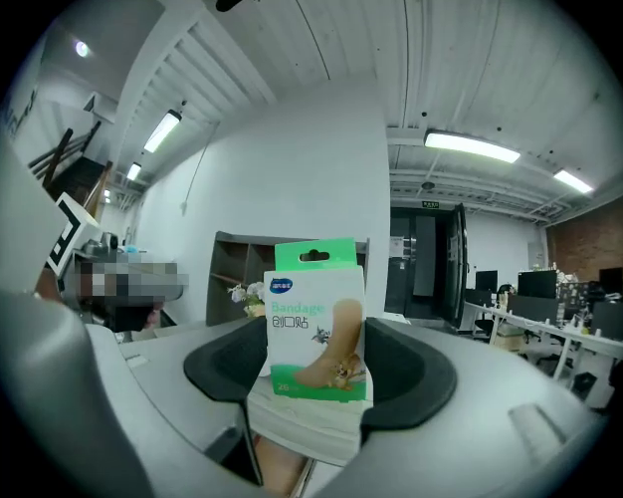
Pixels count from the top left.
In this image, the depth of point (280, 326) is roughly 0.09 m.
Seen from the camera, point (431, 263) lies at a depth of 2.70 m.
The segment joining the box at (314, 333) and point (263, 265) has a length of 0.78 m.
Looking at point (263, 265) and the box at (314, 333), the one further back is point (263, 265).
